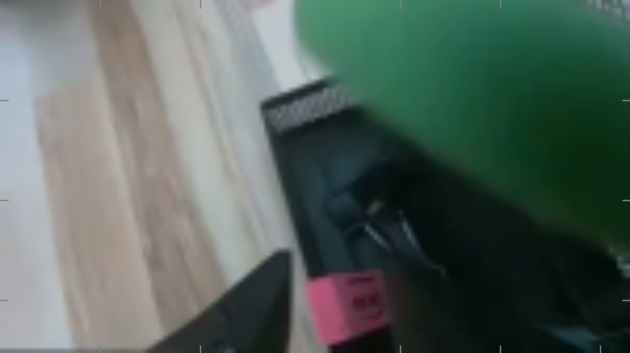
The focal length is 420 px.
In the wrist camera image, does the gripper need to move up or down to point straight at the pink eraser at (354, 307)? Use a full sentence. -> For the fingers to point right at the pink eraser at (354, 307), the wrist-cam view says move down.
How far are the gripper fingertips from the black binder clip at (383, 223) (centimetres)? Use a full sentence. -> Distance from the claw tips to the black binder clip at (383, 223) is estimated at 6.4cm.
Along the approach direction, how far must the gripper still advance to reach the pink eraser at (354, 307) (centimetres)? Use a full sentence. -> Along where the gripper points, the separation between its tips and the pink eraser at (354, 307) is 2.1cm.
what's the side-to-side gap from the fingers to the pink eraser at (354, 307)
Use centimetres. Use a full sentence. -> To line the gripper up with the pink eraser at (354, 307), it needs to move 0.8cm right.
